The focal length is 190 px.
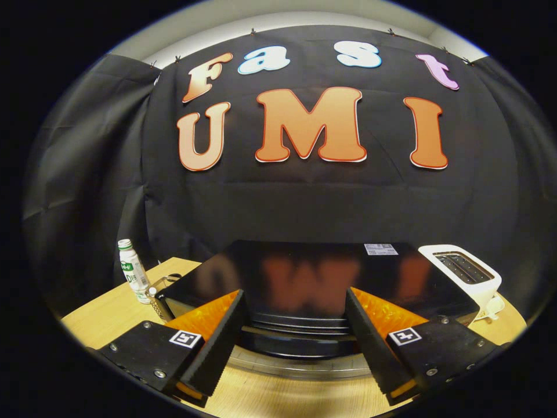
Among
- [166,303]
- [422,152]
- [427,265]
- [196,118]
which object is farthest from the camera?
[196,118]

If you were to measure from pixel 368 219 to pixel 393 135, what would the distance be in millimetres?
301

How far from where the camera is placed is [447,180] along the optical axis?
41.0 centimetres

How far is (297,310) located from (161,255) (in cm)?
90.0

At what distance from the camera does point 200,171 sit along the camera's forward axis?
2.133 feet

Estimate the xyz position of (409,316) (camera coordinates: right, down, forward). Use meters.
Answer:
(0.078, 0.075, 0.076)

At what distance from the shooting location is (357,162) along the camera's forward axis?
491 millimetres

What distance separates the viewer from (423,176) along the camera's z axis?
0.436 meters

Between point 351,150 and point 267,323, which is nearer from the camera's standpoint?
point 267,323

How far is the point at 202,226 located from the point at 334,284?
0.623 m

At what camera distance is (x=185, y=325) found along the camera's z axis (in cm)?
8.2

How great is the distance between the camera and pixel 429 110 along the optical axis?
1.261 ft

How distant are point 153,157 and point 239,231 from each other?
0.590m

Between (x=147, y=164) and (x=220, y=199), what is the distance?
491 millimetres

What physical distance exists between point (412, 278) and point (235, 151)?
1.989ft

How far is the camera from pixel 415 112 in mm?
404

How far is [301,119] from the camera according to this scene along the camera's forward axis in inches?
20.15

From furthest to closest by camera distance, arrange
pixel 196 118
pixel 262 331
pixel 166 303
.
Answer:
pixel 196 118, pixel 166 303, pixel 262 331

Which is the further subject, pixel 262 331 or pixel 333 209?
pixel 333 209

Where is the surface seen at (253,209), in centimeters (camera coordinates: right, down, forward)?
(-8.1, 0.1, 60.7)

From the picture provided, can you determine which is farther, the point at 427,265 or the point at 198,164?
the point at 198,164

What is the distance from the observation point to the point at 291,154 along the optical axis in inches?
21.33

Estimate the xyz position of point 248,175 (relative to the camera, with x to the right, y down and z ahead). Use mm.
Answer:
(-96, -122, 594)
